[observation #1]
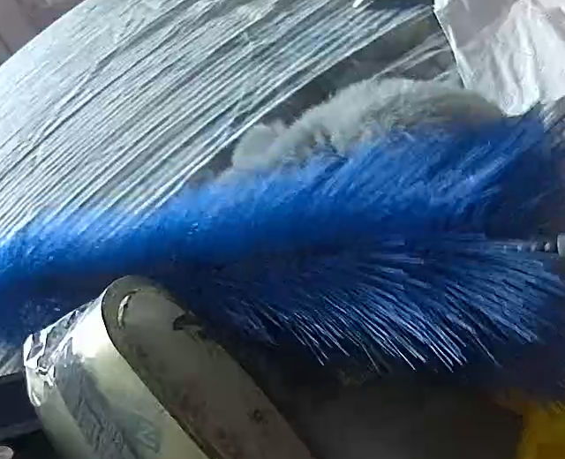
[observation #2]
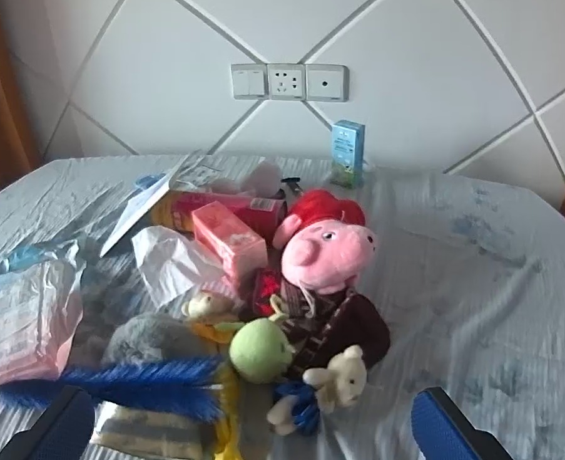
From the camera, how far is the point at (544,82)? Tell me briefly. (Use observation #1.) 19.8 centimeters, roughly.
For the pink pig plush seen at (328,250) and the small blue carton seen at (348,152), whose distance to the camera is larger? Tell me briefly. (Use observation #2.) The small blue carton is deeper.
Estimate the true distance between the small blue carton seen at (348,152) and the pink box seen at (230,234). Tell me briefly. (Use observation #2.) Approximately 30.3 centimeters.
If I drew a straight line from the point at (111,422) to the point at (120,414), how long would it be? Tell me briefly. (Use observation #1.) 0.3 centimeters or so.
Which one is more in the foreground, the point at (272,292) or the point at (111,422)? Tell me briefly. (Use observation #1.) Looks like the point at (111,422).
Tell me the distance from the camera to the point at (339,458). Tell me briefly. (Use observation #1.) 15.6 centimeters from the camera.
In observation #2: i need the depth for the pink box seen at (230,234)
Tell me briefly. Somewhere near 47.4 centimeters.
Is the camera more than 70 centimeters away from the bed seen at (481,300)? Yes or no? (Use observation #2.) No
